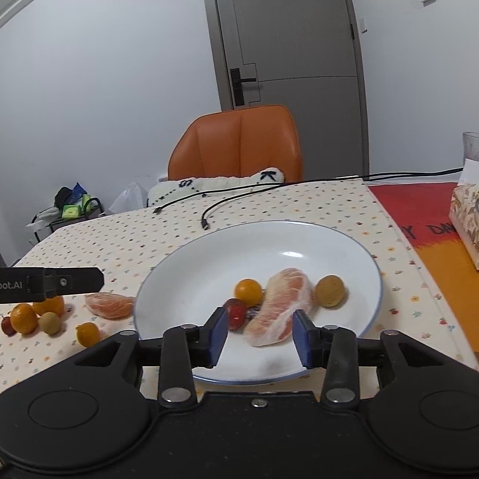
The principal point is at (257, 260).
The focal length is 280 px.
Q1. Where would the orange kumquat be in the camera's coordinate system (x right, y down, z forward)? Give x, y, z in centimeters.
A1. (-1.0, 3.7, 23.7)

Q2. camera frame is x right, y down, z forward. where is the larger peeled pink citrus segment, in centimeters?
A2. (1.7, 4.6, 21.7)

